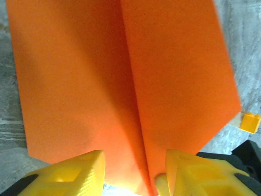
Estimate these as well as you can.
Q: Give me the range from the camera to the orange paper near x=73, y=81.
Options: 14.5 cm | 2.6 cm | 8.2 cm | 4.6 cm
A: 8.2 cm
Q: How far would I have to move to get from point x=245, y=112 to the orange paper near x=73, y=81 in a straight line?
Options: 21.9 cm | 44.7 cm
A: 44.7 cm
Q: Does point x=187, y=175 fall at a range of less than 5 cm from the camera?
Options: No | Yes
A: No
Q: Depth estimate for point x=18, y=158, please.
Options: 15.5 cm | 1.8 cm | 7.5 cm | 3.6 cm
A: 7.5 cm
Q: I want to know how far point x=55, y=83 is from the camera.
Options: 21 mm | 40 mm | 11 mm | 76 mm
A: 76 mm
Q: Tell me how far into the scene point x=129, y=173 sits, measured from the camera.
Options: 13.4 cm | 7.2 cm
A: 13.4 cm
